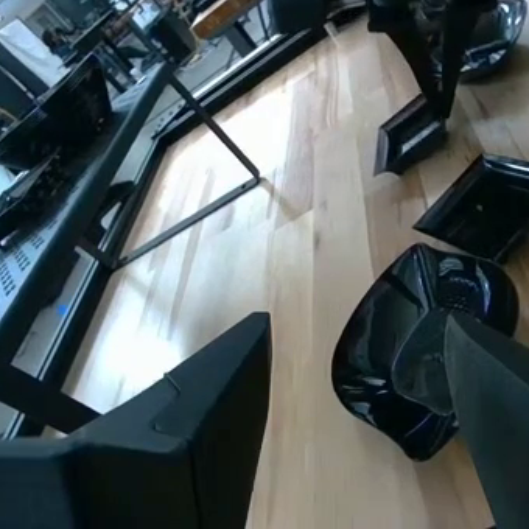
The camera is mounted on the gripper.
Q: Figure out whether the glossy black mini plate @ (484, 215) lies left or right of the hand.
A: Right, judging by the image.
Q: Robot self-check: advance 20 centimetres in gripper direction; still short of the glossy black mini plate @ (484, 215)? (yes/no)
A: no
